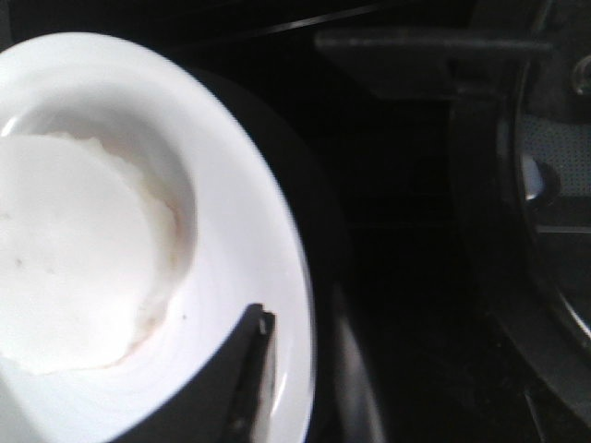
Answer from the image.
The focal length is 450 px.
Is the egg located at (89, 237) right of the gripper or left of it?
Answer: Left
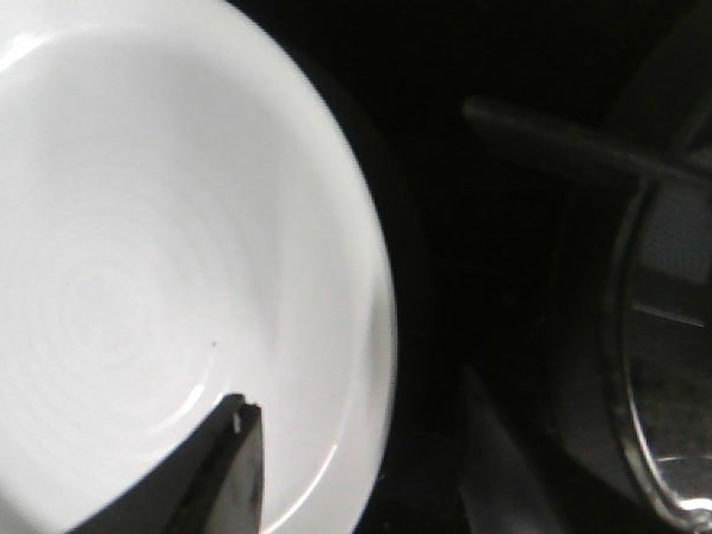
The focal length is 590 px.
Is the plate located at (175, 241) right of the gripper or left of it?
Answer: Left
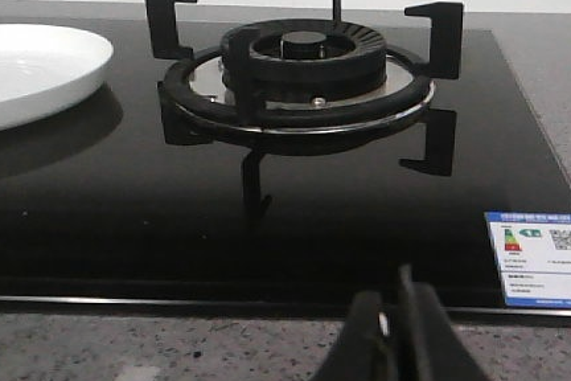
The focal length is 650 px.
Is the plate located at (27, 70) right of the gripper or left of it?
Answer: Left
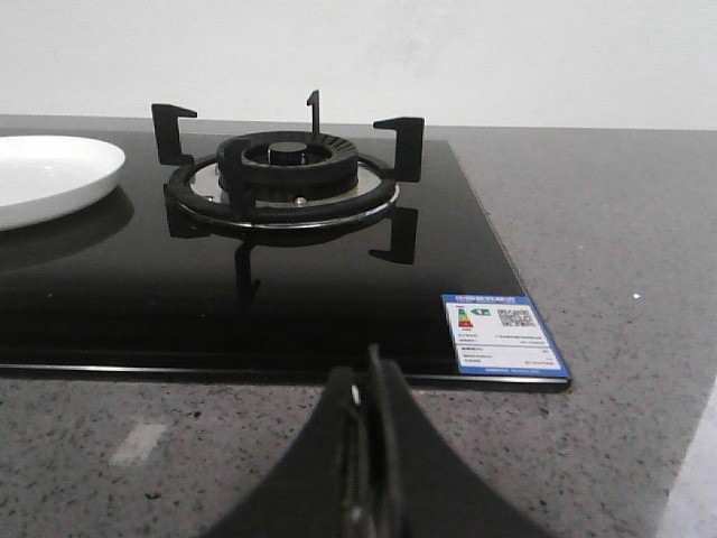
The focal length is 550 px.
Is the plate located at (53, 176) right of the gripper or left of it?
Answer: Left
